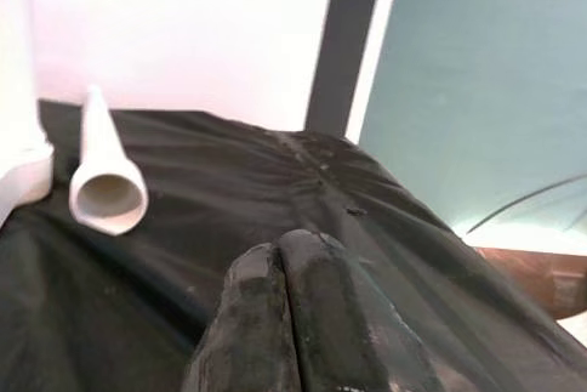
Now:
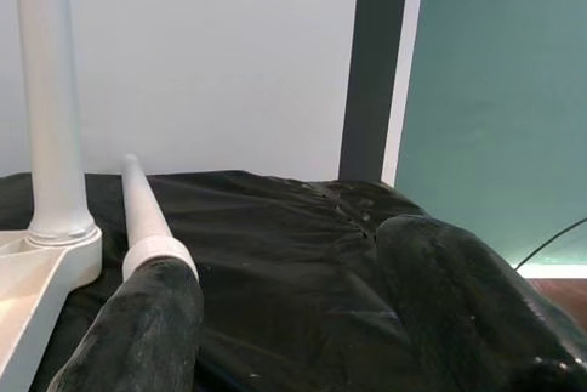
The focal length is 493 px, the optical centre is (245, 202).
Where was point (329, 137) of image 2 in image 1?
[297, 88]
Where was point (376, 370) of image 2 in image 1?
hidden
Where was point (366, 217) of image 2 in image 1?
[324, 167]
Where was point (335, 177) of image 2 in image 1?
[299, 129]
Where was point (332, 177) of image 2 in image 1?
[297, 129]
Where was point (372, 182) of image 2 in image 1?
[336, 136]
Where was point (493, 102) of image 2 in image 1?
[461, 69]
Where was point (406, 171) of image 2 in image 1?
[370, 130]
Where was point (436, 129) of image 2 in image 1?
[403, 90]
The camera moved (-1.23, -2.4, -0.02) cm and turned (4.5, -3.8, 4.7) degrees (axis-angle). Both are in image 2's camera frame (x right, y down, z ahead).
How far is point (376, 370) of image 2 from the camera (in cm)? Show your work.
In image 1: hidden, so can't triangulate
Depth by eye ≈ 29.8 cm
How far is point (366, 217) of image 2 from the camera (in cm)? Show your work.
In image 1: (324, 167)
Lens distortion: small
Without the rotation = (324, 167) rotated by (-4.5, 3.8, -4.7) degrees = (356, 198)
Disparity in y = 198 - 217 = -19 px
Pixels from centre = 198 - 202 = -4 px
Depth = (focal length × move down - pixels from centre × move ahead) / disparity = (493 × (-2.4) - (-4) × (-0.02)) / (-19) = (-1183.2 - 0.08) / (-19) = -1183.28 / (-19) = 62.3 cm
